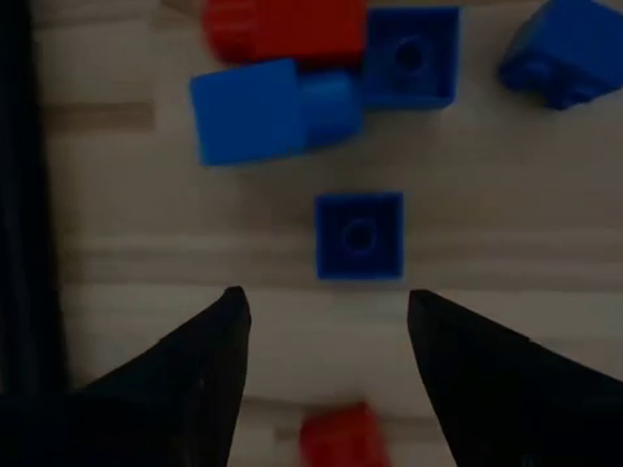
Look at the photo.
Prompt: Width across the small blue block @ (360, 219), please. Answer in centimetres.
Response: 3.1 cm

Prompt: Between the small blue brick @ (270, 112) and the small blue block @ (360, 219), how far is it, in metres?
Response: 0.049 m

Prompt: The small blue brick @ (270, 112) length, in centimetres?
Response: 5.7 cm

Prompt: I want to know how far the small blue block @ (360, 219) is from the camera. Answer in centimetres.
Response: 15.2 cm

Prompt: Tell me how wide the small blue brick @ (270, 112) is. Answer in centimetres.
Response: 3.2 cm

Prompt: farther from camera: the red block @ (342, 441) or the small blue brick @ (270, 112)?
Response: the red block

